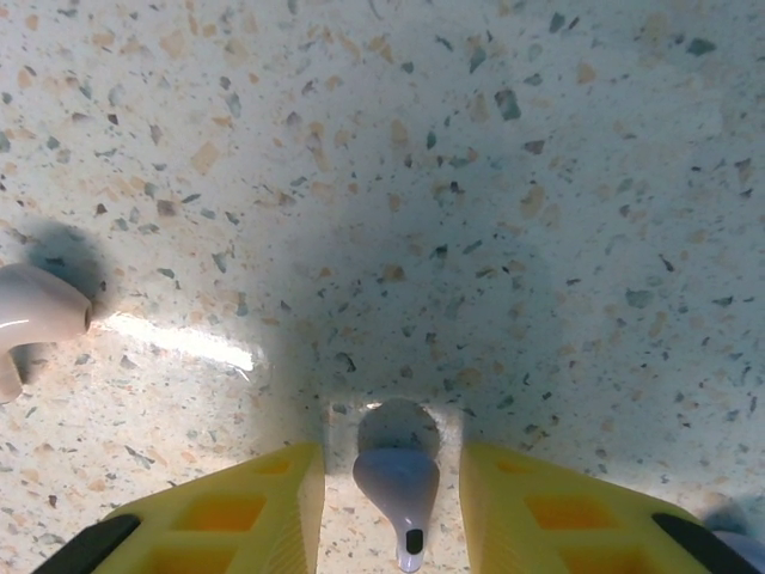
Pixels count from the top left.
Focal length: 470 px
lens-to-purple earbud at column 398, row 476 distance ... 0.084 m
